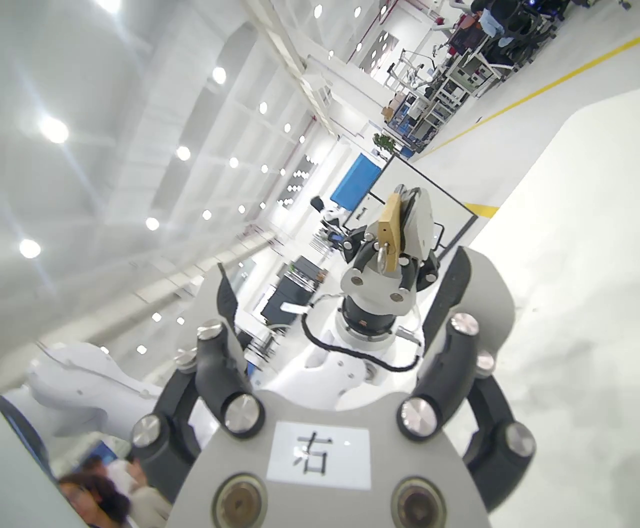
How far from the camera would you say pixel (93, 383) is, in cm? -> 37.7 centimetres
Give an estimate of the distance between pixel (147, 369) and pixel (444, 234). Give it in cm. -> 731.4 centimetres
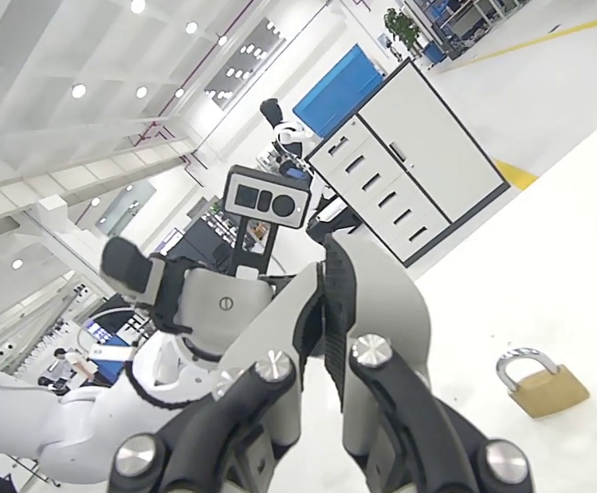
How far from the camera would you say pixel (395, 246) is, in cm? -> 231.0 centimetres
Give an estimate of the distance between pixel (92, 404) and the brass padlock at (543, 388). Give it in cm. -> 48.5 centimetres
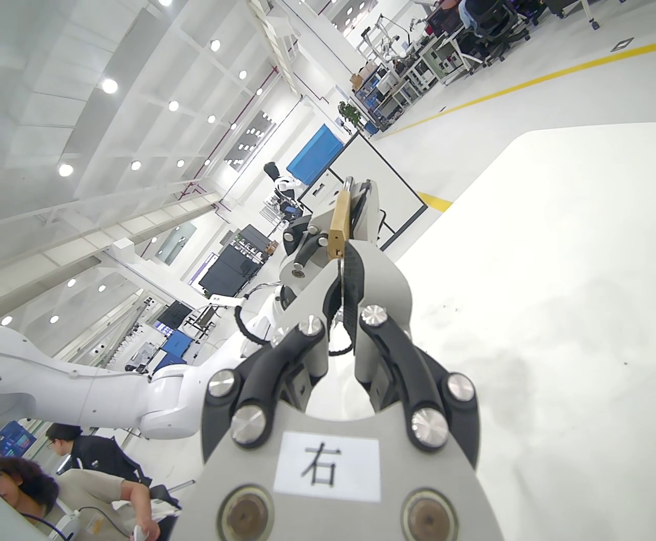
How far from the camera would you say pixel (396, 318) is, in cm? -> 9.9 centimetres
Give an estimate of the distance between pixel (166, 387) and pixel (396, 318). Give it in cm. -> 50.6 centimetres
